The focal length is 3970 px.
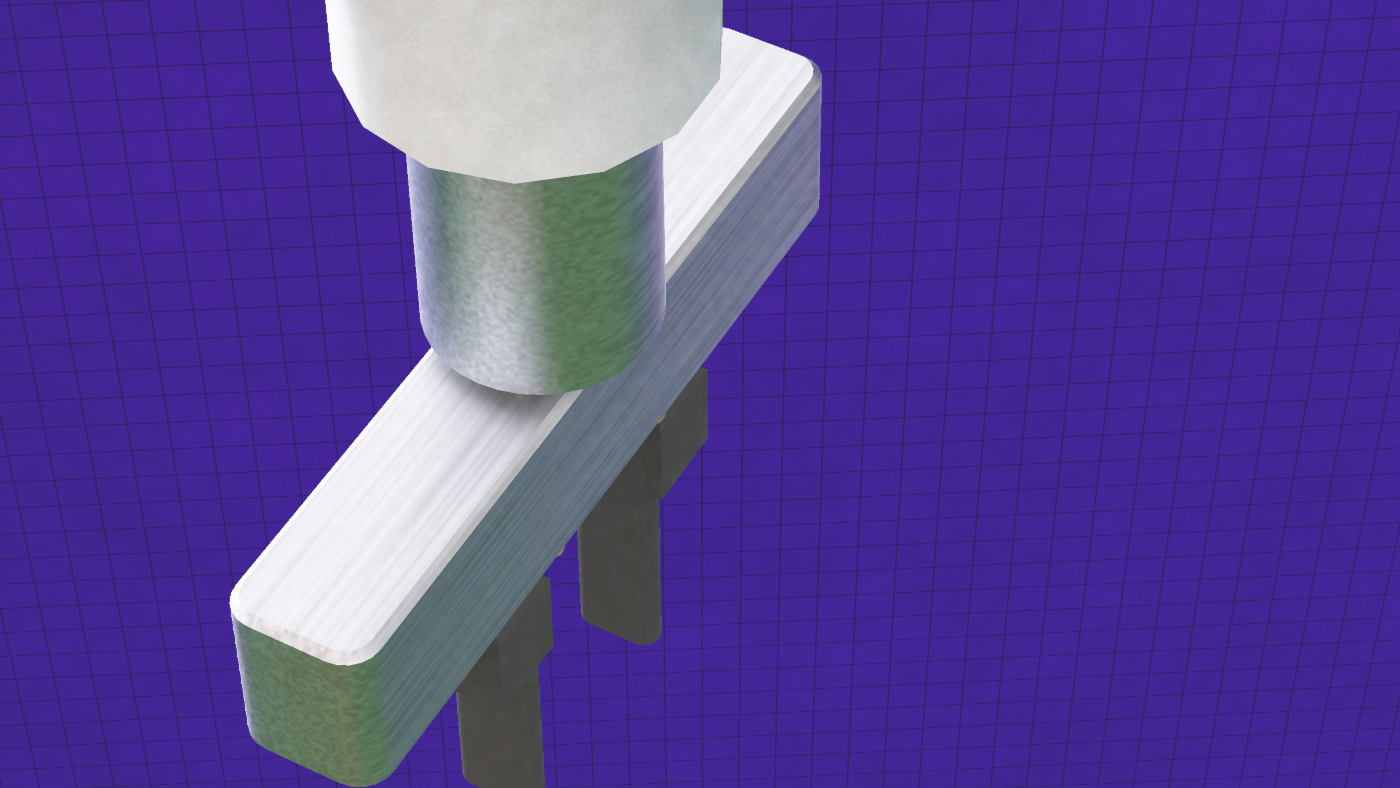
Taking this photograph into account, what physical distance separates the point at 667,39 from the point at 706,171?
0.316 ft

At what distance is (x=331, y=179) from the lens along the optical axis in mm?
957

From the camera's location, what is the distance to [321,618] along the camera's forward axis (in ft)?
1.981

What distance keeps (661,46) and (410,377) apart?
9.0 cm

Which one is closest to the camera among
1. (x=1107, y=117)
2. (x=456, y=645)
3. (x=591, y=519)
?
(x=456, y=645)

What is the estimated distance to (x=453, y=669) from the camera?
0.631 m

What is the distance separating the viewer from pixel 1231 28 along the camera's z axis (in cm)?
93.6

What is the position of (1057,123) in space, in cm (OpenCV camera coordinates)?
(8.6, -6.5, 95.6)

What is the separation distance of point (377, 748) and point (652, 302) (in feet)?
0.272

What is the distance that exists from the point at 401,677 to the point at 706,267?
0.097 metres

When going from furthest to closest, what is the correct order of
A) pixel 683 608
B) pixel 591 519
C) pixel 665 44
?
pixel 683 608, pixel 591 519, pixel 665 44

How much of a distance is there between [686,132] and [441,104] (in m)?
0.107

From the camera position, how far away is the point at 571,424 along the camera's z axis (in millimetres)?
638

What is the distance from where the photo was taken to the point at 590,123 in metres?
0.575

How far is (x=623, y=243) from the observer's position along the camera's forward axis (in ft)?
2.011

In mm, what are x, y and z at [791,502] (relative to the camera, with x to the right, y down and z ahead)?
(24, 29, 1060)

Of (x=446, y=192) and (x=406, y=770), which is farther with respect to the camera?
(x=406, y=770)

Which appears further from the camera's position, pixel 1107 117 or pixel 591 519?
pixel 1107 117

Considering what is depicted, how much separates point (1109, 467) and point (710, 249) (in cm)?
40.7

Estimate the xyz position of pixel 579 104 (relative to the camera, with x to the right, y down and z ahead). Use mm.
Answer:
(-17, -42, 572)

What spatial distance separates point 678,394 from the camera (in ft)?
2.222

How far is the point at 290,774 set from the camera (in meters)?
1.140

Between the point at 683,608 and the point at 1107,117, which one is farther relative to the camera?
the point at 683,608
